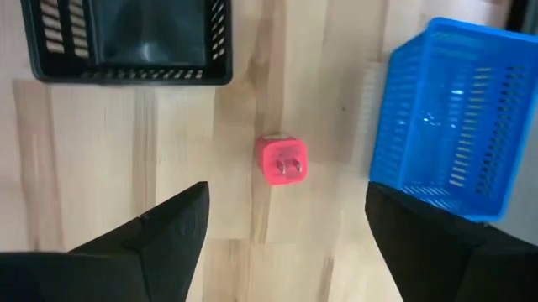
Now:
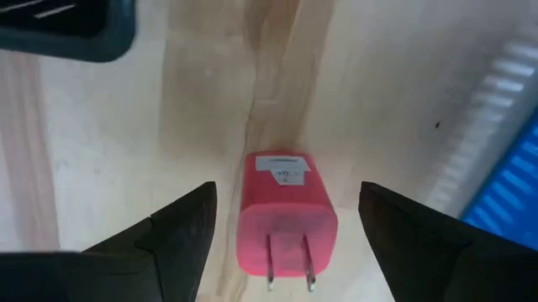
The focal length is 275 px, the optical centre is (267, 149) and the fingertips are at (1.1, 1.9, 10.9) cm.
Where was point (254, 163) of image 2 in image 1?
[263, 136]
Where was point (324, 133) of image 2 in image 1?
[292, 120]
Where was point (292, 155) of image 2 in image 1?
[279, 134]
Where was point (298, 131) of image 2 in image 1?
[280, 120]
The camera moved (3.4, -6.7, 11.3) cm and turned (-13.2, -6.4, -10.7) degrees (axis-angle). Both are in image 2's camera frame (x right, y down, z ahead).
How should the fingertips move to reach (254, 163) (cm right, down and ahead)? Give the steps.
Match in image 1: (263, 136)
Lens distortion: small
Without the rotation = (263, 136) rotated by (13.2, 6.4, 10.7) degrees = (303, 73)
Disparity in y = 73 - 163 = -90 px
Pixels from centre = 73 - 149 = -76 px
Depth = (focal length × move down - pixels from centre × move ahead) / disparity = (275 × (-6.7) - (-76) × 11.3) / (-90) = (-1842.5 - (-858.8)) / (-90) = -983.7 / (-90) = 10.9 cm
Right of the camera = (x - centre x) × depth / focal length = (254 - 267) × 10.9 / 275 = -0.5 cm
Down from the camera = (y - centre y) × depth / focal length = (163 - 149) × 10.9 / 275 = 0.6 cm
Offset = (right, down, depth) - fingertips = (-0.5, 0.6, 10.9) - (1.1, 1.9, 10.9) = (-1.6, -1.3, 0.0) cm
Is that point where the fingertips would close? maybe
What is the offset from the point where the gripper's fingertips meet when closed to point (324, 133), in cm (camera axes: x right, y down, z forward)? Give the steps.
Match in image 1: (292, 120)
Lens distortion: small
Without the rotation = (292, 120) rotated by (13.2, 6.4, 10.7) degrees = (337, 61)
Disparity in y = 61 - 133 = -72 px
Pixels from centre = 61 - 149 = -88 px
Depth = (focal length × move down - pixels from centre × move ahead) / disparity = (275 × (-6.7) - (-88) × 11.3) / (-72) = (-1842.5 - (-994.4)) / (-72) = -848.1 / (-72) = 11.8 cm
Right of the camera = (x - centre x) × depth / focal length = (324 - 267) × 11.8 / 275 = 2.4 cm
Down from the camera = (y - centre y) × depth / focal length = (133 - 149) × 11.8 / 275 = -0.7 cm
Offset = (right, down, depth) - fingertips = (2.4, -0.7, 11.8) - (1.1, 1.9, 10.9) = (1.3, -2.6, 0.9) cm
Is that point where the fingertips would close? no
